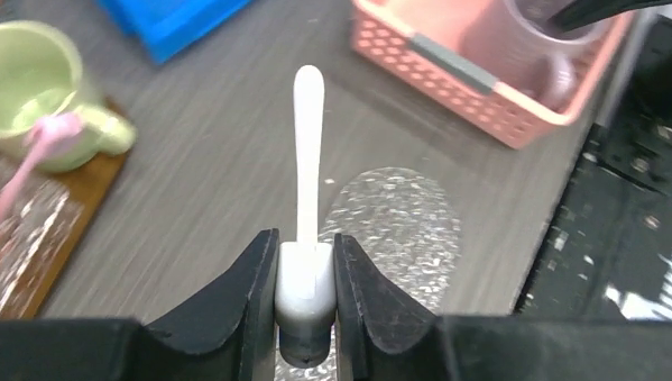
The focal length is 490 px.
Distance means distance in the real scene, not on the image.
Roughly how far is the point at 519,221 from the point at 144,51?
1.279 ft

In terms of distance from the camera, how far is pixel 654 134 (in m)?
0.484

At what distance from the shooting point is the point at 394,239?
430mm

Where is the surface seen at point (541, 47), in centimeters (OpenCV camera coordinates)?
(17.2, -12.0, 41.3)

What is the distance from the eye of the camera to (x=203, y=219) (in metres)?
0.415

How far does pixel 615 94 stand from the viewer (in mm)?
503

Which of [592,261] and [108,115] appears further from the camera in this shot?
[592,261]

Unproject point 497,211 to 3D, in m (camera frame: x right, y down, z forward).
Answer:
(0.146, 0.019, 0.450)

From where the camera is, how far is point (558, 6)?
457 mm

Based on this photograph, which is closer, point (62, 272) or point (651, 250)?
point (62, 272)

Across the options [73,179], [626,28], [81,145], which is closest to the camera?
[81,145]

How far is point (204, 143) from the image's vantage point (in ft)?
1.433

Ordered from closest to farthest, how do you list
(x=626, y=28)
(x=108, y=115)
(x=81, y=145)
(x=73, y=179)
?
(x=108, y=115)
(x=81, y=145)
(x=73, y=179)
(x=626, y=28)

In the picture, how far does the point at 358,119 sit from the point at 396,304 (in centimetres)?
38.4

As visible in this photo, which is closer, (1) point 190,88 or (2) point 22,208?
(2) point 22,208

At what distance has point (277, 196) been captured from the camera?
430mm

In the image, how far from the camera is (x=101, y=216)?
0.406 metres

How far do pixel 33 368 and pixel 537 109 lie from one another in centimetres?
40.9

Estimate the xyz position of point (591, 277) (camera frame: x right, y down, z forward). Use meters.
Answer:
(0.225, 0.076, 0.440)

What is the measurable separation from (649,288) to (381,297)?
0.444 metres

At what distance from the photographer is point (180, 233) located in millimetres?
409

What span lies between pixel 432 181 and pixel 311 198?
0.328 meters

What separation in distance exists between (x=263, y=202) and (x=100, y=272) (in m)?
0.146
